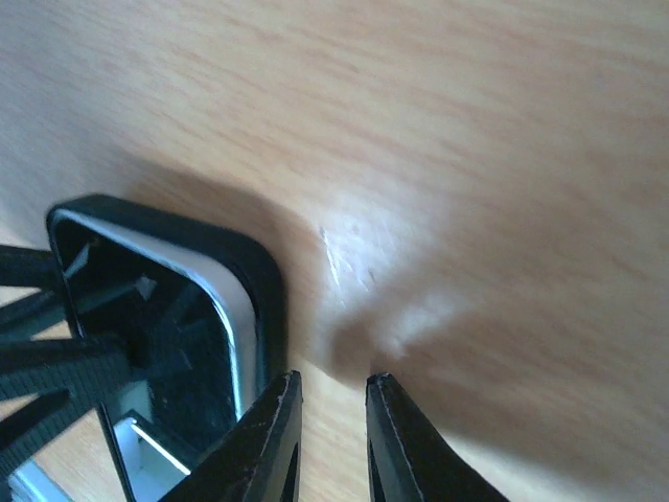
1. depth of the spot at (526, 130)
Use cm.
6.3 cm
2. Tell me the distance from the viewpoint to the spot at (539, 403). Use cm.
7.7 cm
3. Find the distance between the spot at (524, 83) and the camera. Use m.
0.061 m
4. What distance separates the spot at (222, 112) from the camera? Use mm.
91 mm
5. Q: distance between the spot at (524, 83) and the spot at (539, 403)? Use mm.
57 mm
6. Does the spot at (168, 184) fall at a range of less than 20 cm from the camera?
yes
